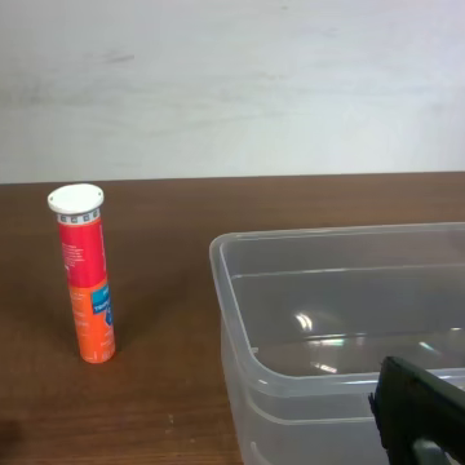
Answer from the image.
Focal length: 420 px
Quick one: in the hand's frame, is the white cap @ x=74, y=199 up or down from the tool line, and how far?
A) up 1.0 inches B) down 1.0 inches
B
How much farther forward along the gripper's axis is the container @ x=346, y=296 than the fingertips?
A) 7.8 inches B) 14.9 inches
A
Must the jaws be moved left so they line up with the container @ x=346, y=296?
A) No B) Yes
A
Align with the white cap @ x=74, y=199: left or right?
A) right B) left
B
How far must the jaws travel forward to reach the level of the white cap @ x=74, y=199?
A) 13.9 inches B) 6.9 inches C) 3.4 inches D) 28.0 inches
B
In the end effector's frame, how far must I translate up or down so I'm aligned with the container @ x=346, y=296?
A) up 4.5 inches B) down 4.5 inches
B
